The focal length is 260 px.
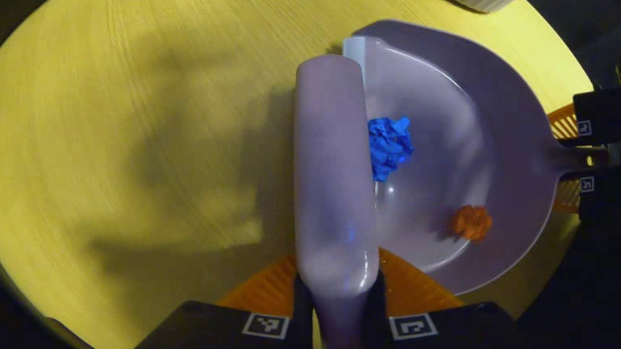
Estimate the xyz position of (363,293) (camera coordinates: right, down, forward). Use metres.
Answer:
(0.022, 0.062, 0.103)

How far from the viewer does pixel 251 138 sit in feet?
0.57

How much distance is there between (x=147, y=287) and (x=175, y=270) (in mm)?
36

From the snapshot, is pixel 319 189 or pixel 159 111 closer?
pixel 319 189

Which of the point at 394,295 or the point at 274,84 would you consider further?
the point at 274,84

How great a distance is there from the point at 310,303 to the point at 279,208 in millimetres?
84

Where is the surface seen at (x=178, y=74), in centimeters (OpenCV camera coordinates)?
(-10.5, -8.2, 16.6)

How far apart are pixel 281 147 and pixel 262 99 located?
1.67 inches

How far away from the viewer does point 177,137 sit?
0.17 m

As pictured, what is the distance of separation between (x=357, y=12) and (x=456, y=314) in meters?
0.27

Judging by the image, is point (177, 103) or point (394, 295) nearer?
point (394, 295)

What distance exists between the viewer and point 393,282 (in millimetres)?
106

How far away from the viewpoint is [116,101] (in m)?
0.16

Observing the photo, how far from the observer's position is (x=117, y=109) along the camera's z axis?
0.16 meters

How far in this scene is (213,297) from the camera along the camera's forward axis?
0.528ft

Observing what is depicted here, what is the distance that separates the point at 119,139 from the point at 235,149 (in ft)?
0.32

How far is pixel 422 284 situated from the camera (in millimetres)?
101

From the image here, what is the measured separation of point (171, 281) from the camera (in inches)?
6.21

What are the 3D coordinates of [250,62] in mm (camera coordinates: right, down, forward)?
(-48, -95, 176)

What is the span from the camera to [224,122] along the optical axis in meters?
0.17

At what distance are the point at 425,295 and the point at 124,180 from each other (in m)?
0.20
